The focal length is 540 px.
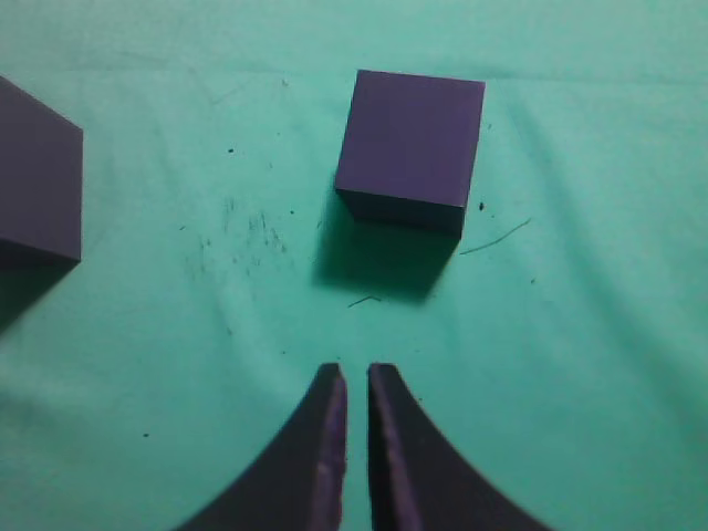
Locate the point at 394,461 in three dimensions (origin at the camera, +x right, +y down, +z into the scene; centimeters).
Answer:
(0.5, 3.1, 7.9)

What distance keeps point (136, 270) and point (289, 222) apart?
0.291 ft

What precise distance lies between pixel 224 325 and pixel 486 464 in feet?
0.475

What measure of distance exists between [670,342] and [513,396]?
0.074 m

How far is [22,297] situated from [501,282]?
26.1 cm

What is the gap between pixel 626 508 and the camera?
235 mm

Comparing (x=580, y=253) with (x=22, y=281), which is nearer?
(x=580, y=253)

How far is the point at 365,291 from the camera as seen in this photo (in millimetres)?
276

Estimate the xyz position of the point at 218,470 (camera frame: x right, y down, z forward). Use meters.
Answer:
(-0.067, 0.110, 0.267)

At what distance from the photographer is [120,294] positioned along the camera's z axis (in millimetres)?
297

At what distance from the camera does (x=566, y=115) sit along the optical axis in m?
0.282

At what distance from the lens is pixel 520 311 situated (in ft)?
0.857

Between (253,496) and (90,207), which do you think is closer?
(253,496)

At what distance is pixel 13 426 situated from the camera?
289 mm

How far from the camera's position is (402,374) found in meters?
0.263

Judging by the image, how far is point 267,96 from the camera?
1.025 feet

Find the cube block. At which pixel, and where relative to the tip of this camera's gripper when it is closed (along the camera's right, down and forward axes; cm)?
(409, 149), offset (2.4, -6.6, 11.2)

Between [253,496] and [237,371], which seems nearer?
[253,496]
